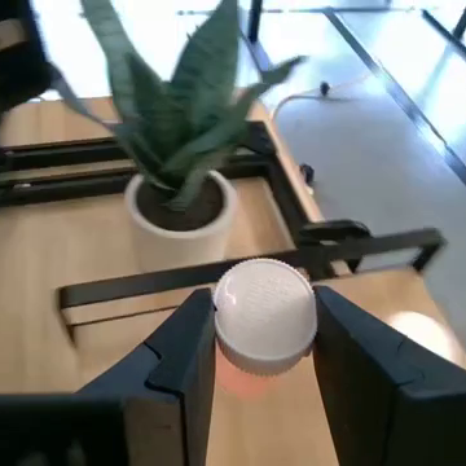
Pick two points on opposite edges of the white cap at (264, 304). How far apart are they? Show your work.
Actual size ≈ 2.9 cm
Edges: (260, 257), (271, 376)
Size in pixels = √((271 − 260)² + (376 − 257)²) = 120 px
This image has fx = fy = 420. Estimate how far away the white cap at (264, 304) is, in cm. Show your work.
Depth = focal length × actual size / size in pixels = 420 × 2.9 / 120 = 10.2 cm
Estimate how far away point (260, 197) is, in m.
0.48
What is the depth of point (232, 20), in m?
0.29
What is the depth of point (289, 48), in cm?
245.1
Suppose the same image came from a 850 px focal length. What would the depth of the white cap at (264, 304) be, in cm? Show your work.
Depth = focal length × actual size / size in pixels = 850 × 2.9 / 120 = 20.5 cm
